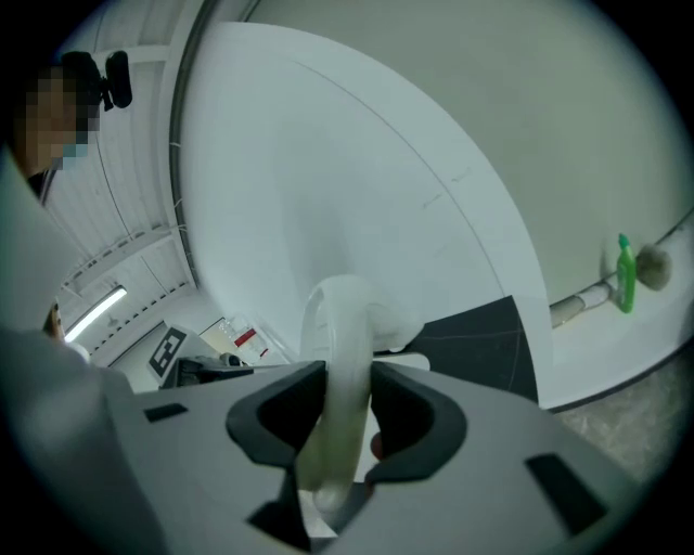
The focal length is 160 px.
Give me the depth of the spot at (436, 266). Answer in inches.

13.3 inches from the camera.

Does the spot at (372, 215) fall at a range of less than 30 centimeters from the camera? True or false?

false

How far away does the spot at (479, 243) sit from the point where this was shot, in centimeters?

The depth is 26.6 centimeters.

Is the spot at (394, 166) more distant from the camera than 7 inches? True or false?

true

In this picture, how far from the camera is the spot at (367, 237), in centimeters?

Estimated at 39.4 centimeters.

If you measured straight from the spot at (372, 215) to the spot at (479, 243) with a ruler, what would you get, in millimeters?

That's roughly 234 millimeters.

